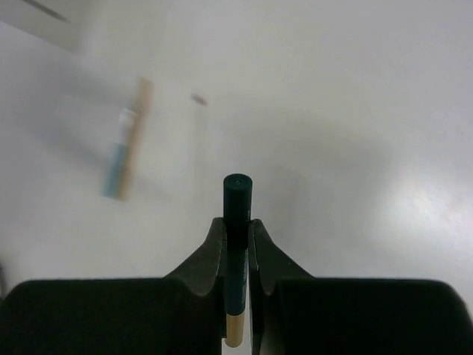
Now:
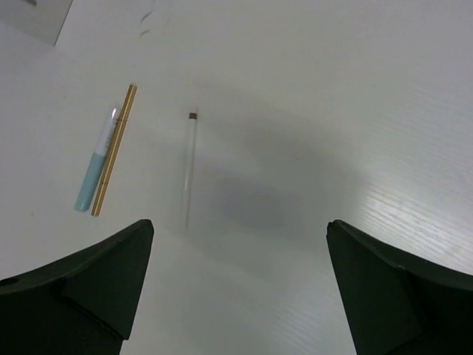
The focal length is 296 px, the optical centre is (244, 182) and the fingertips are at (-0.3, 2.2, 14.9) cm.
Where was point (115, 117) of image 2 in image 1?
[131, 108]
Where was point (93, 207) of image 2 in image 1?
[118, 192]
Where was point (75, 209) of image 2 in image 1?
[102, 195]
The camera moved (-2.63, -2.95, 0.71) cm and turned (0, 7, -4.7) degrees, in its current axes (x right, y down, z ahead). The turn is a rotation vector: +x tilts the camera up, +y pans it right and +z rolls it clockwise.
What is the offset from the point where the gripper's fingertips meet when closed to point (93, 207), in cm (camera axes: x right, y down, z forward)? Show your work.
Same point in image 1: (118, 192)
Lens distortion: small
Without the rotation = (118, 192) rotated by (0, -7, 4.7) degrees = (72, 180)
Disparity in y = 180 - 207 = -27 px
Pixels from centre = 180 - 182 = -2 px
Depth = (focal length * move down - pixels from centre * move ahead) / disparity = (296 * (-2.95) - (-2) * 0.71) / (-27) = (-873.2 - (-1.42)) / (-27) = -871.78 / (-27) = 32.3 cm
Right of the camera ~ -16.7 cm
Down from the camera ~ 2.8 cm
Offset = (right, down, depth) - fingertips = (-16.7, 2.8, 32.3) - (-0.3, 2.2, 14.9) = (-16.4, 0.6, 17.4) cm
Would the fingertips close on that exact spot? no
